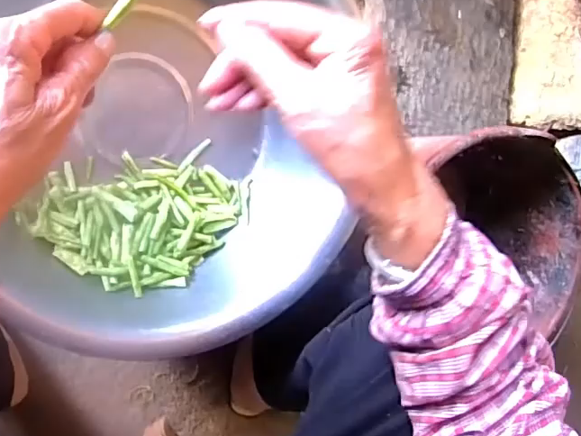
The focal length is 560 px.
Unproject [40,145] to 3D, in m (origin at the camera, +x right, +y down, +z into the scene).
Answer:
(-0.105, -0.032, 0.218)

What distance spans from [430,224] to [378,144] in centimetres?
5.2

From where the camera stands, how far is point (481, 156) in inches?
29.46

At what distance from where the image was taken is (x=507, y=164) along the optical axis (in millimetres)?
705

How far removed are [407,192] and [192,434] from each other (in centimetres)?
59.5

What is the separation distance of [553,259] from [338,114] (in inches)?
21.60

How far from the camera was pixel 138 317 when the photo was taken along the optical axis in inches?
18.76

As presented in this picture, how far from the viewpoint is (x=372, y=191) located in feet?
0.90

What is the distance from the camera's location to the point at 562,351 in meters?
1.01

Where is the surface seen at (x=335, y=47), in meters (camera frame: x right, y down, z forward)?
(0.026, -0.082, 0.267)

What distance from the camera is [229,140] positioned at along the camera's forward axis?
572 mm

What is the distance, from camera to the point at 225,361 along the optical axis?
0.73m

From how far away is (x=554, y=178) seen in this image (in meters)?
0.63

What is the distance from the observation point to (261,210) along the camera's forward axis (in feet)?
1.89

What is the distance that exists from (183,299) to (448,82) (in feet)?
1.89

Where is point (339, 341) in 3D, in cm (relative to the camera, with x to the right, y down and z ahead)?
(4.3, 9.9, 45.2)
